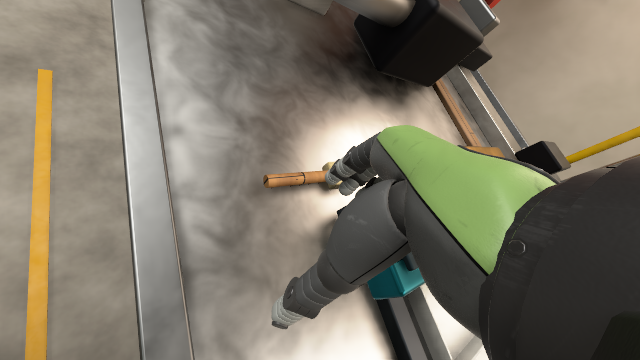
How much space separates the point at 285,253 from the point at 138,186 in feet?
0.499

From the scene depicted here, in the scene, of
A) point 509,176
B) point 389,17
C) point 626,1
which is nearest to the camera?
point 509,176

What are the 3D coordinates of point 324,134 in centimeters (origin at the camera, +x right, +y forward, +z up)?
(0.7, 39.7, 7.4)

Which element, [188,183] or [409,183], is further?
[188,183]

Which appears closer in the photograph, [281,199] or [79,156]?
[281,199]

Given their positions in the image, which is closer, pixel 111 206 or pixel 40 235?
pixel 40 235

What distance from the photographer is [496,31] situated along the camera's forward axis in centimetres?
177.3

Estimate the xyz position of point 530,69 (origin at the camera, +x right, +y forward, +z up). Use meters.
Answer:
(1.421, 1.641, 0.746)

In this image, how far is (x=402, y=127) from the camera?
124 millimetres

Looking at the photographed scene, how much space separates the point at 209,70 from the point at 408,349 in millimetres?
425

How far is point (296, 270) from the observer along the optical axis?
26.9 cm

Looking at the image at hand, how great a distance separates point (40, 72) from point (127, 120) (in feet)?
4.234

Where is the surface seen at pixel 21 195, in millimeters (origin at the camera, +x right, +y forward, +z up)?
(-989, 805, -51)

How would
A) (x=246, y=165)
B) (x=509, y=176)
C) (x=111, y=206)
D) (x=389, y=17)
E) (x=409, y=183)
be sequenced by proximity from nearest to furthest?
(x=509, y=176)
(x=409, y=183)
(x=246, y=165)
(x=389, y=17)
(x=111, y=206)

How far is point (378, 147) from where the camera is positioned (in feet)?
0.402

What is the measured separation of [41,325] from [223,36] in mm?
984

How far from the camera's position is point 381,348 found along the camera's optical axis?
28.3 cm

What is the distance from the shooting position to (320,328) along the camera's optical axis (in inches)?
10.05

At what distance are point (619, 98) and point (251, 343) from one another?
2157mm

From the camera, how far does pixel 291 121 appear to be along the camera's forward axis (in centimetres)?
36.9

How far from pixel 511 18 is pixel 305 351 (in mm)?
2378

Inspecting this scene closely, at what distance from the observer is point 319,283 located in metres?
0.112

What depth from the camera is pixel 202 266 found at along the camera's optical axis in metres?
0.222
